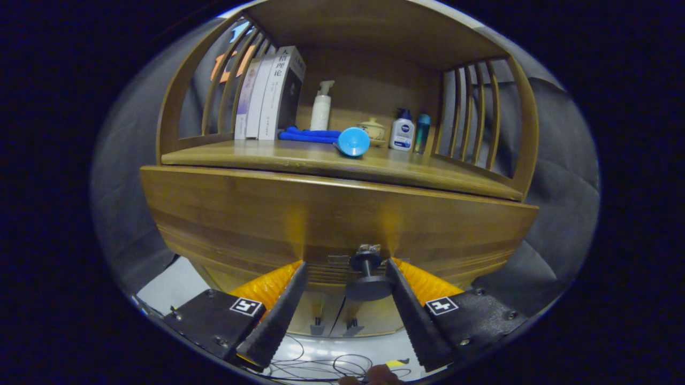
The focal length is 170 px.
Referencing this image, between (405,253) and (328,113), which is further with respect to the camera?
(328,113)

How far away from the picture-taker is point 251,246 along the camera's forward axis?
136 millimetres

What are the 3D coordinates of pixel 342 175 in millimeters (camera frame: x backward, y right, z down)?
(-129, -3, -17)

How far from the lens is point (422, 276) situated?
105 millimetres

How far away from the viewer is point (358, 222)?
12.9 centimetres

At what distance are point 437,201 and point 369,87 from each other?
0.46 metres

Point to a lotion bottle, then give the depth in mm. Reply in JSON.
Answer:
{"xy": [402, 131], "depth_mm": 432}

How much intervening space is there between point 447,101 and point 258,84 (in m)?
0.52

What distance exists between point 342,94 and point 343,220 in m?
0.45

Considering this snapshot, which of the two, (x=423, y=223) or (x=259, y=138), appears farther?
(x=259, y=138)

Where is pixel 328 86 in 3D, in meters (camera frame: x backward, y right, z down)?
(-0.375, -0.051, -0.336)

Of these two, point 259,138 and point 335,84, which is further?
point 335,84

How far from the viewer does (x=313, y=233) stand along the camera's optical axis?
0.13 metres

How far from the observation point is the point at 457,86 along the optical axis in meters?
0.30

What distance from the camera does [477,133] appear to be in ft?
0.91

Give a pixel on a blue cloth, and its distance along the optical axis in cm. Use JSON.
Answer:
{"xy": [307, 135], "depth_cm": 32.8}

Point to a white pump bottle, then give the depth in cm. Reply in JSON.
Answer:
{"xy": [321, 106], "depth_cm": 38.1}

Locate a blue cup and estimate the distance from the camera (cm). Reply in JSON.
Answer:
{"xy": [354, 141], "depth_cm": 16.3}

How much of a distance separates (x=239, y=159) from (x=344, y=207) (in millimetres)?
98

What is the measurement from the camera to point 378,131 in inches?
15.55

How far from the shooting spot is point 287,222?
0.414 feet
